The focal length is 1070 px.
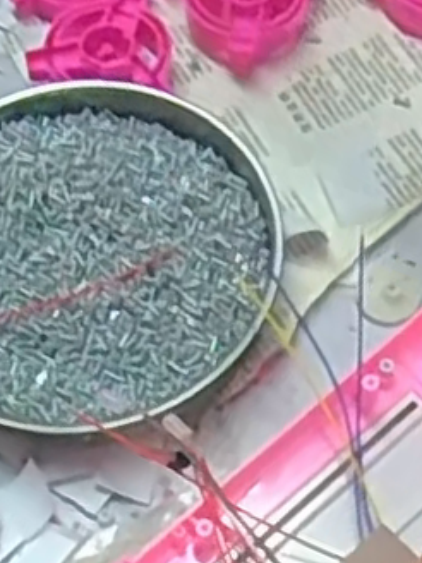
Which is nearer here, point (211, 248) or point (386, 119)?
point (211, 248)

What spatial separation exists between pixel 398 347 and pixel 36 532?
131 mm

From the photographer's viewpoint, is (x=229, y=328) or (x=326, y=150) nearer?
(x=229, y=328)

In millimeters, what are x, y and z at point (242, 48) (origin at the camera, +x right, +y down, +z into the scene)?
(12, -88, 428)

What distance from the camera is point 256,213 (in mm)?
378

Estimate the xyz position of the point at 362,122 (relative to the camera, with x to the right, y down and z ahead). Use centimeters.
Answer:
(5.8, -5.9, 42.1)

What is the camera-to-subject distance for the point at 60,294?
1.224 feet

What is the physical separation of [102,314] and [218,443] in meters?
0.06

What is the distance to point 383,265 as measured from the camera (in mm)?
386

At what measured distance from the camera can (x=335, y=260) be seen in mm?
389

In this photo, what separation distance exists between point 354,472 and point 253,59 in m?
0.18

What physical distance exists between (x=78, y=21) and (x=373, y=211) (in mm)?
134

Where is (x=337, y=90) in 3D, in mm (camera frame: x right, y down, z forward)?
(49, -73, 429)

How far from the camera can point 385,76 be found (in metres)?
0.43

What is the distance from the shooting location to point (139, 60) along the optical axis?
41.8 centimetres

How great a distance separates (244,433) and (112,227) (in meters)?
0.09

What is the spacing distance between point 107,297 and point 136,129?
68mm

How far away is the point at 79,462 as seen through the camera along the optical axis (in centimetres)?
35.0

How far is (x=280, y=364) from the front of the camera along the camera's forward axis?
367 mm

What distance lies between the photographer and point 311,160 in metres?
0.41
